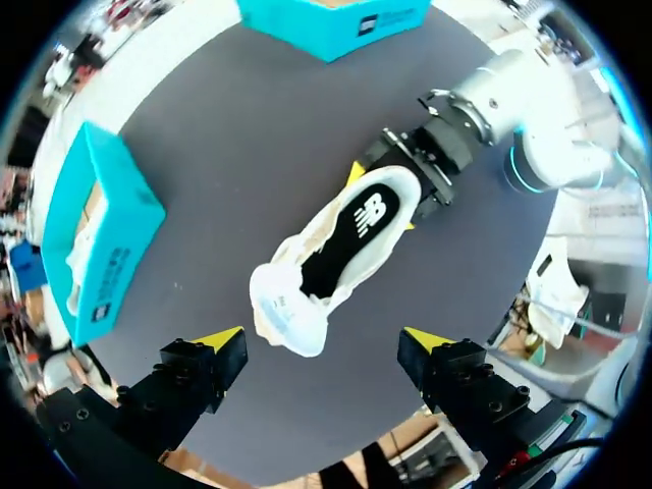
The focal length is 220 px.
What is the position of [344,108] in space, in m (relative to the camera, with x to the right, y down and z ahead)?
(0.035, -0.242, 0.312)

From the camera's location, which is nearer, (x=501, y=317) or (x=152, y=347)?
(x=152, y=347)

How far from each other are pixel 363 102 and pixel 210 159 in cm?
28.3

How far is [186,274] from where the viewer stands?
0.316 meters

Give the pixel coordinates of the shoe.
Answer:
[336, 250]

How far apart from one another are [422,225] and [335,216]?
0.180 metres

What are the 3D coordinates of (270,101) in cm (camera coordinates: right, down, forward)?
(-9.4, -26.1, 30.6)

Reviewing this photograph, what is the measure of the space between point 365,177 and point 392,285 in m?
0.181

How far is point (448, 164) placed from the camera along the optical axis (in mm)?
202

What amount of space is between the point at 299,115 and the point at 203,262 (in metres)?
0.292

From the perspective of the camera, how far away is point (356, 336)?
0.332 meters

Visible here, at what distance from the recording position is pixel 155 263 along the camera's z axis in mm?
311

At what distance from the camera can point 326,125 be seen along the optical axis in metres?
0.313

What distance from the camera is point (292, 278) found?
238mm

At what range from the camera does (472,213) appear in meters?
0.331

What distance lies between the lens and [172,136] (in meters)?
0.299

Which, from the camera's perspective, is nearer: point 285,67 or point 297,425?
point 285,67

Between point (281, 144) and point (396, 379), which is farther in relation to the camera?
point (396, 379)
